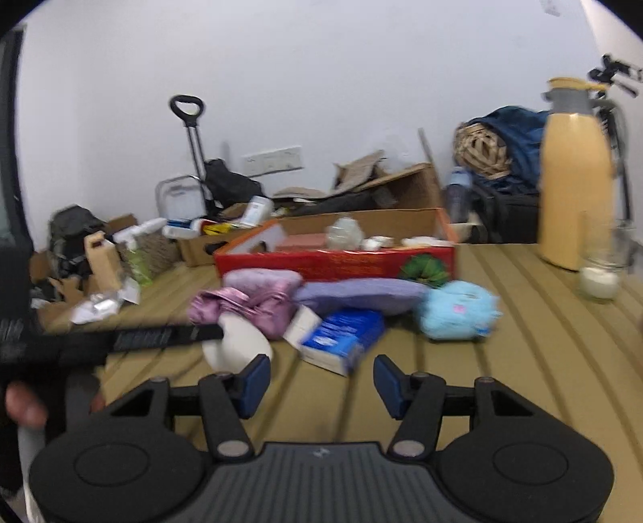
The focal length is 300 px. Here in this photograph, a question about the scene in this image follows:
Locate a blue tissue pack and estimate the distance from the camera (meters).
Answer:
(342, 334), 0.272 meters

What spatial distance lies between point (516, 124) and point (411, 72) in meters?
0.411

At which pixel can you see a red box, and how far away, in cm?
(334,258), 35.1 cm

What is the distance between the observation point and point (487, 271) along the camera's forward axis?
1.288 feet

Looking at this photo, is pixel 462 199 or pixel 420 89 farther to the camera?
pixel 420 89

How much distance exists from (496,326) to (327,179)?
0.939m

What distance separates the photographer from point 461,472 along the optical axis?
46mm

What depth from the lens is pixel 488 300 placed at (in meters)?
0.261

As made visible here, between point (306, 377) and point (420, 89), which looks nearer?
point (306, 377)

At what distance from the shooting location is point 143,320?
1.367 feet

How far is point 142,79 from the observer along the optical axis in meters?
0.984

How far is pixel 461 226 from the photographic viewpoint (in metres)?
0.551

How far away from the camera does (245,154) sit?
3.606 ft

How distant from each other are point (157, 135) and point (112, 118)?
1.273 ft

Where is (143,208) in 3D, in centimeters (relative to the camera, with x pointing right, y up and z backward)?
(-93.1, 42.3, -130.2)

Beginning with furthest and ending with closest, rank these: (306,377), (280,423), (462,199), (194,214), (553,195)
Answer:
(194,214)
(462,199)
(553,195)
(306,377)
(280,423)

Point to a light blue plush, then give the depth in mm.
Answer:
[458,310], 258 mm

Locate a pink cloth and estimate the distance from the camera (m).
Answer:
[249,306], 0.322 m

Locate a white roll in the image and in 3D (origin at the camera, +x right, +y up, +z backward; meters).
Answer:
(241, 342), at (-0.068, -0.043, -0.241)

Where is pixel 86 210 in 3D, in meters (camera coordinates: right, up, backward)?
(-1.350, 0.458, -1.260)

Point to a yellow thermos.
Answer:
[575, 181]

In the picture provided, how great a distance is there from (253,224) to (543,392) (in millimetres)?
551

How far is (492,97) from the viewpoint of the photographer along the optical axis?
779 millimetres
